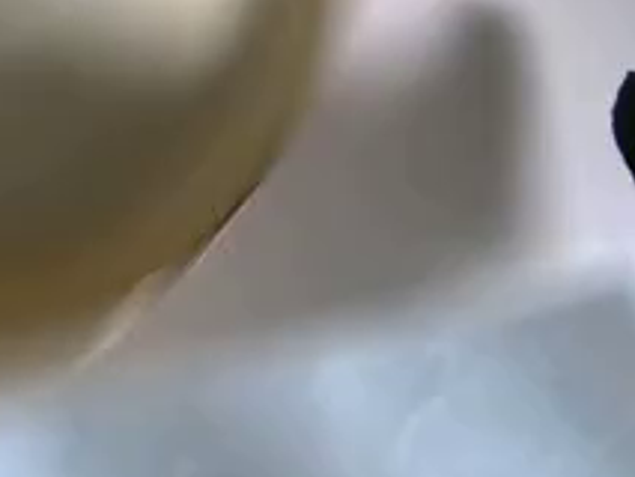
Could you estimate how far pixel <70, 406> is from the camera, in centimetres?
16 cm
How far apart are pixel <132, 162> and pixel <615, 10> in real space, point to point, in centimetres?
8 cm
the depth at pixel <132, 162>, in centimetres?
17 cm
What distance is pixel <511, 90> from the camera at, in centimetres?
16 cm
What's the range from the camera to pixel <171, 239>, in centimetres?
17 cm
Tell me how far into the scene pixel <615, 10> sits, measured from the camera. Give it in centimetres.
16 cm
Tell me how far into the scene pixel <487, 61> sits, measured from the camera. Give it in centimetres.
16 cm
